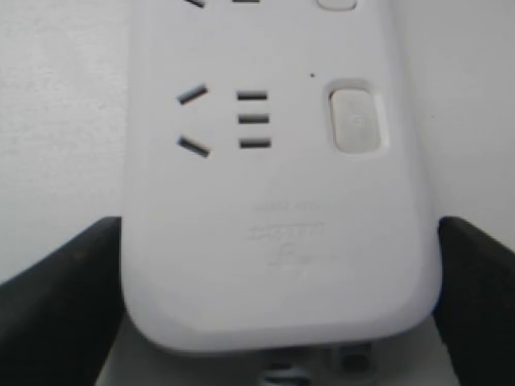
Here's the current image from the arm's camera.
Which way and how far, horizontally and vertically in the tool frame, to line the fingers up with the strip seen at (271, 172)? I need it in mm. 3 mm left and 23 mm up
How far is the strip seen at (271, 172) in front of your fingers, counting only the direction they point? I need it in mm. approximately 8 mm
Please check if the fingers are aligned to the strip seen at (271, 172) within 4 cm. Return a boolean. true
